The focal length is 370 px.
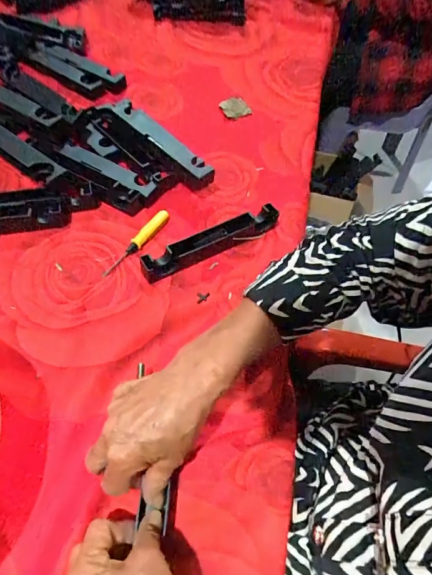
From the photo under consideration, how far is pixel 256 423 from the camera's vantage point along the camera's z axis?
369mm

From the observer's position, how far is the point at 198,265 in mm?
476

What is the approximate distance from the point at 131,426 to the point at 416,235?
0.26m

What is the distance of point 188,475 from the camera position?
0.33 m

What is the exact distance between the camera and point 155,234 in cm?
49.8

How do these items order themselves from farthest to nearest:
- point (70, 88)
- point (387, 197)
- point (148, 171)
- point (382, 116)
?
point (387, 197), point (382, 116), point (70, 88), point (148, 171)

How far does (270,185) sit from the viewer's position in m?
0.56

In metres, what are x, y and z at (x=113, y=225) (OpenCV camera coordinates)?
(-0.138, -0.084, 0.503)

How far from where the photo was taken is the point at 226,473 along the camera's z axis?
340 mm

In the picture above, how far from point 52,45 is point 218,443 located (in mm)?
753

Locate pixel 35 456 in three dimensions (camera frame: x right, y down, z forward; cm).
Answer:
(-16.2, 15.2, 33.3)

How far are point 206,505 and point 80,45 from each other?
81.0 centimetres

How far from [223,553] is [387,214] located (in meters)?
0.32

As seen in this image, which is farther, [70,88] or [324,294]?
[70,88]

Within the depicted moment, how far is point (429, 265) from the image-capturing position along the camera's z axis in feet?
0.90

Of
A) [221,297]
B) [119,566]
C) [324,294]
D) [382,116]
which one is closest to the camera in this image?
[119,566]

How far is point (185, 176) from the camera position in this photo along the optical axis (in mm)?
515

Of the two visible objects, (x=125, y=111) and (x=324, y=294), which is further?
(x=125, y=111)

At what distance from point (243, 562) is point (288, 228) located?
0.40m

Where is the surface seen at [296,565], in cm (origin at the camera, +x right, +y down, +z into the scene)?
(7.0, 24.1, 32.2)

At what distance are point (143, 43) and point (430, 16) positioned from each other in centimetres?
60.6

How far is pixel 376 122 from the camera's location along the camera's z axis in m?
1.06
